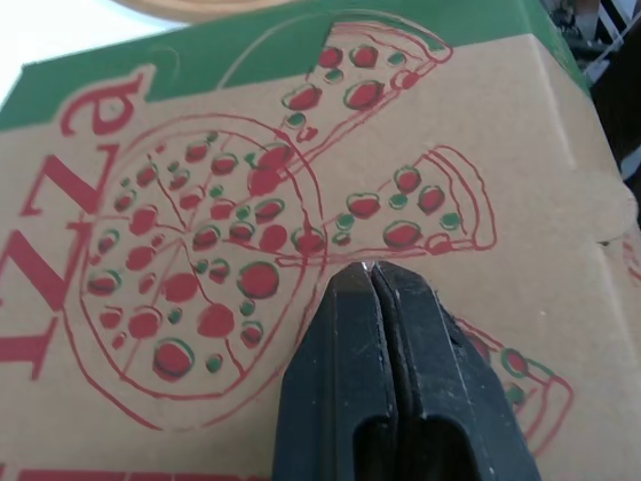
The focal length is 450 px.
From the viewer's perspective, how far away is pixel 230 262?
0.117 m

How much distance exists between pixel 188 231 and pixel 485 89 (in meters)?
0.089

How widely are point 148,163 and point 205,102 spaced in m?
0.027

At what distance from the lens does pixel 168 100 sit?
0.154 meters

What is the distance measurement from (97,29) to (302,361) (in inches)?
12.30

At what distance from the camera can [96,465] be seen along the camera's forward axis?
10.1cm

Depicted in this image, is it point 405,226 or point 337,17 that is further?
point 337,17

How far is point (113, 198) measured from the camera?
0.141 metres

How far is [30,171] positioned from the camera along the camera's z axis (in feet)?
0.531

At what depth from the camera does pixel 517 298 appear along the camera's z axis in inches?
3.62

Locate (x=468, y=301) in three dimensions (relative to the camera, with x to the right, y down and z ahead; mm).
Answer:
(32, 13, 95)

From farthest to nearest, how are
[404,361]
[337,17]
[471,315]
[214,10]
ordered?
[214,10] → [337,17] → [471,315] → [404,361]

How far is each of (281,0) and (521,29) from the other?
0.254 metres

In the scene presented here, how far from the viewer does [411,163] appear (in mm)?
115

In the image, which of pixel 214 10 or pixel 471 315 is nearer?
pixel 471 315

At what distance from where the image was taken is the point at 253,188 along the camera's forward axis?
126 mm

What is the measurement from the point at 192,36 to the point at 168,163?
55 millimetres

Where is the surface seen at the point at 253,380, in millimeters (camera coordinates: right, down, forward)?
(-15, 31, 101)

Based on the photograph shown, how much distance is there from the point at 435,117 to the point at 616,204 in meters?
0.048

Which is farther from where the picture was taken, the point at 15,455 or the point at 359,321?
the point at 15,455

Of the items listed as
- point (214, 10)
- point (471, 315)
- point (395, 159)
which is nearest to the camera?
point (471, 315)

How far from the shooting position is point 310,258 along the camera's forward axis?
0.112 m

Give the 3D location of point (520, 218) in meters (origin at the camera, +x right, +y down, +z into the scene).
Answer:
(0.045, -0.005, 0.100)
